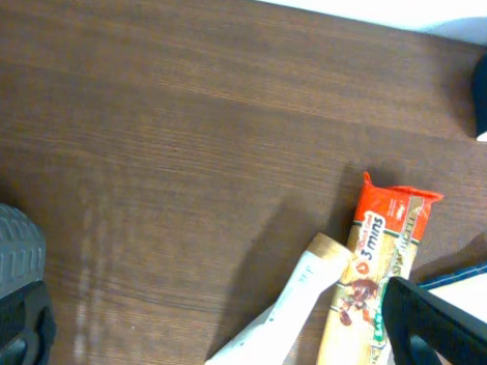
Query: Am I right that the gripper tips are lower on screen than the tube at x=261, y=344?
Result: No.
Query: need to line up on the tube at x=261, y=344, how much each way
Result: Just 1.9 inches right and 10.3 inches down.
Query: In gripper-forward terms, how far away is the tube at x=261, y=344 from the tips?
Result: 7.3 inches ahead.
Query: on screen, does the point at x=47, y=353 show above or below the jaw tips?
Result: In the photo, the point at x=47, y=353 is below the jaw tips.
